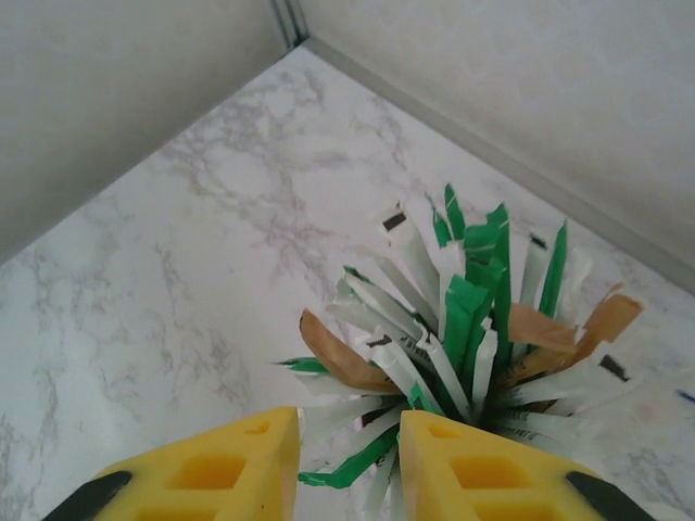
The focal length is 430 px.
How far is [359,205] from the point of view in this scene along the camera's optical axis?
1.530 feet

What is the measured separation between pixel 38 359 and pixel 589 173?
0.594m

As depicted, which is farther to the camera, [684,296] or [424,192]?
[424,192]

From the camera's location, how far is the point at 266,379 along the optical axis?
397 millimetres

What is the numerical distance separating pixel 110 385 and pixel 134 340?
49 mm

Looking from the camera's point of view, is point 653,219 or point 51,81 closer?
point 653,219

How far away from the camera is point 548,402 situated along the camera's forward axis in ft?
0.526

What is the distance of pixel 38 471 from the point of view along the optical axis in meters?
0.402

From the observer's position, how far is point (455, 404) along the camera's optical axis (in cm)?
17.5

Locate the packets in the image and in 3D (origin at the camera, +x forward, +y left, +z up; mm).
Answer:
(467,315), at (169, -47, -20)

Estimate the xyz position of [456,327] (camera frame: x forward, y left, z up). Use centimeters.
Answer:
(17.5, -4.4, -2.6)

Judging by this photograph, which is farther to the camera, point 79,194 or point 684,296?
point 79,194

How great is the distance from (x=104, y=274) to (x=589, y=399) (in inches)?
20.13

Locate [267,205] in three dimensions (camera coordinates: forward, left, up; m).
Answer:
(0.494, 0.092, 0.067)

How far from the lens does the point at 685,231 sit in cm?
35.3

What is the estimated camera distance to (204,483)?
0.236ft

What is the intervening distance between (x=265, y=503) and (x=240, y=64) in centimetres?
69.3

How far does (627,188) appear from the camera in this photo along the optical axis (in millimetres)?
370
